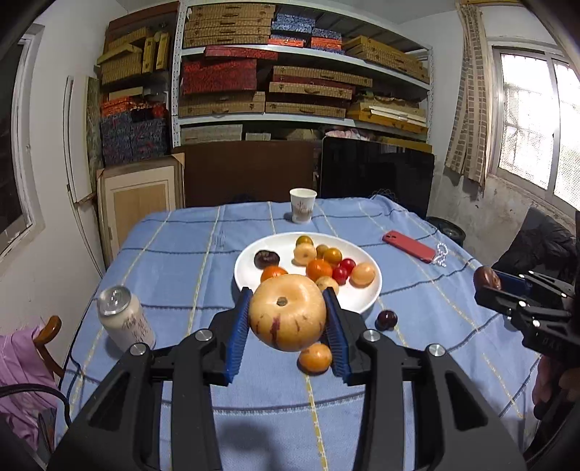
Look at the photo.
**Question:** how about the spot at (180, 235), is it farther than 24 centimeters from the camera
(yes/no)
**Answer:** Yes.

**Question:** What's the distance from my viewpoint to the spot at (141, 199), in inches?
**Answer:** ~45.6 inches.

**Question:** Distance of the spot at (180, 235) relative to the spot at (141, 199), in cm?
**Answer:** ~92.4 centimeters.

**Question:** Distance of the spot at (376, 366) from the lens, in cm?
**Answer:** ~6.1 centimeters.

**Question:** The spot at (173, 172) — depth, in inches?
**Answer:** ~46.3 inches.

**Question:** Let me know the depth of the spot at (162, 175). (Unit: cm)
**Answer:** ~116.3 centimeters.

